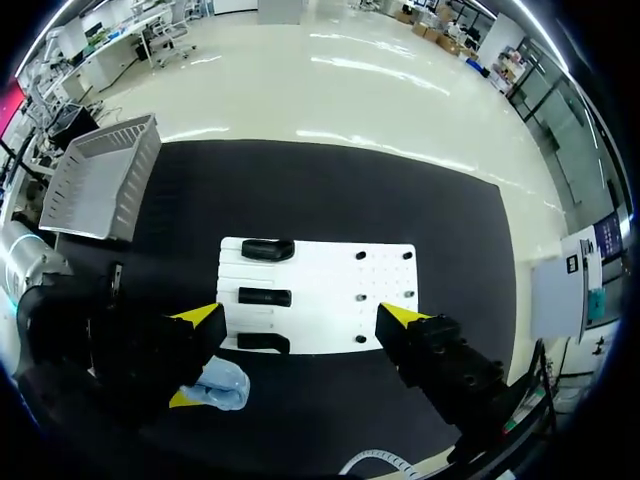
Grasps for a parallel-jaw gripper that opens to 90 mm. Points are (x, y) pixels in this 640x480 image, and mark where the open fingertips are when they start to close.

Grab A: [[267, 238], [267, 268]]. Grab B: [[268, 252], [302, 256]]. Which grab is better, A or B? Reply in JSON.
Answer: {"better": "A", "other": "finger_hits_object"}

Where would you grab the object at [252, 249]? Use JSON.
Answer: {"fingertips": [[268, 269], [270, 236]]}

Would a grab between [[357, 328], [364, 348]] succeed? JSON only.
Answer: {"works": false, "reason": "slips"}

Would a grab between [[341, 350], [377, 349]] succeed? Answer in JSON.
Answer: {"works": false, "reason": "misses"}

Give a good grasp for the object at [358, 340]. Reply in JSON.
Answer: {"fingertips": [[355, 349], [365, 328]]}

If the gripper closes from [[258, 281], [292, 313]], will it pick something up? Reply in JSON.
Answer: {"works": false, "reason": "slips"}

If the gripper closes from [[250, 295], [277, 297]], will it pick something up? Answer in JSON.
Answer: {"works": false, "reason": "too_narrow"}

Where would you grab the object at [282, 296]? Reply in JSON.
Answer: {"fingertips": [[265, 312], [267, 281]]}

